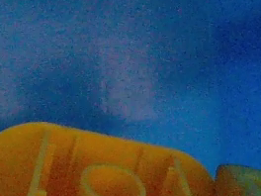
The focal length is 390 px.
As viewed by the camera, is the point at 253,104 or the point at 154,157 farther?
the point at 253,104

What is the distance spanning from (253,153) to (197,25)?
48 mm

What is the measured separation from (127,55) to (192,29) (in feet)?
0.085

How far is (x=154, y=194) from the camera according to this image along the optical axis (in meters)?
0.097

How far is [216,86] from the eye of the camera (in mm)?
144

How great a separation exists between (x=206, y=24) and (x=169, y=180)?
0.231 feet

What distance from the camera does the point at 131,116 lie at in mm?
140

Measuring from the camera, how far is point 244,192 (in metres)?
0.081

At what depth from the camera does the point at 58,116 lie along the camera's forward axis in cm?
13.5

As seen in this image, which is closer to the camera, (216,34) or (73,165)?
(73,165)

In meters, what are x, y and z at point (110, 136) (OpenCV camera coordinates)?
(-0.005, 0.009, 0.094)

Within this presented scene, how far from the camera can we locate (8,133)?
0.091m

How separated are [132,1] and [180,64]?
0.029 meters

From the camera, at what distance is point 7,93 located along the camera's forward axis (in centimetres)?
13.1

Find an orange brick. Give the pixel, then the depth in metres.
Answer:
[88,180], 0.085 metres

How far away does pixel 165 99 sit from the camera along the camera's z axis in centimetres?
14.2

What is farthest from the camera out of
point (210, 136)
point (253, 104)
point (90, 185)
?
point (210, 136)

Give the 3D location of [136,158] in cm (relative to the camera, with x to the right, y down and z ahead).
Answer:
(0.1, 1.4, 9.6)
